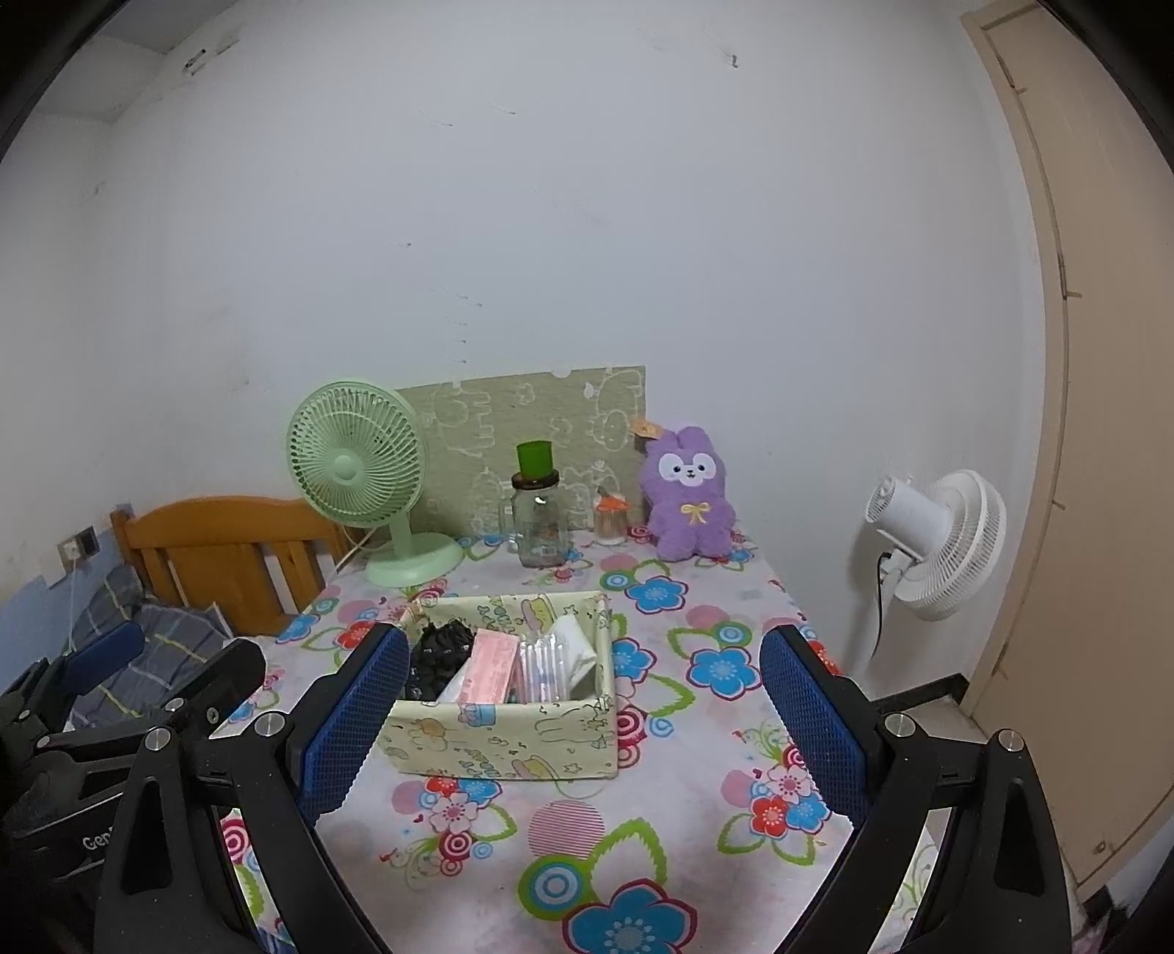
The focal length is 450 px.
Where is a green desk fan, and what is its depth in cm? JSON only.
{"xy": [352, 439], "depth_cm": 53.7}
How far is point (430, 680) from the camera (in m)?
0.36
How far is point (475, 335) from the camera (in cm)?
70.8
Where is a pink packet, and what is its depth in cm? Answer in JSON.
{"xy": [495, 650], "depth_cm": 36.0}
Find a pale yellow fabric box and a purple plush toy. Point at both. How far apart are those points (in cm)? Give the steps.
Pale yellow fabric box: at (536, 740), depth ≈ 29.6 cm
Purple plush toy: at (682, 478), depth ≈ 68.0 cm
Gap in the image plane ≈ 28.0 cm
Depth gap = 68.0 - 29.6 = 38.4 cm
Straight-line distance = sqrt(gap in the image plane^2 + depth gap^2) = sqrt(28.0^2 + 38.4^2) = 47.5 cm
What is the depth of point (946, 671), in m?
0.98
